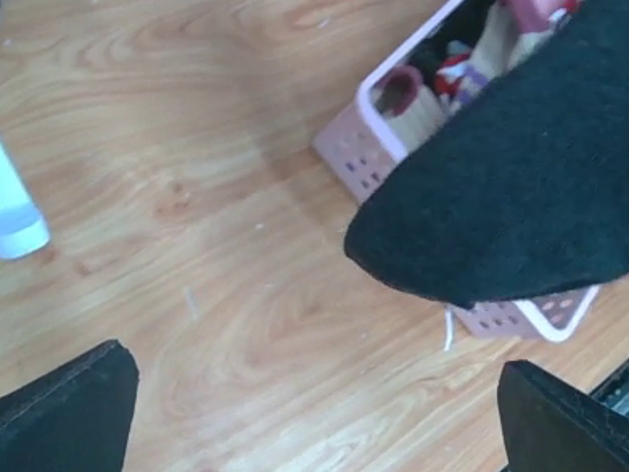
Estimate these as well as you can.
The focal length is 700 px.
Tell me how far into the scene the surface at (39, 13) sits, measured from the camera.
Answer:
42.1 cm.
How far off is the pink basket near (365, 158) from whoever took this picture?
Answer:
45.1 cm.
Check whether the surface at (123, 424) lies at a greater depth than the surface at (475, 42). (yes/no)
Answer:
No.
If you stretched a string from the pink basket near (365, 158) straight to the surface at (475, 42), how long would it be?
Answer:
15.7 cm.
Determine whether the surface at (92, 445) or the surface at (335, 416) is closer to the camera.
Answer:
The surface at (92, 445).
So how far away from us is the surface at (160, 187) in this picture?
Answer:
43.0 cm.
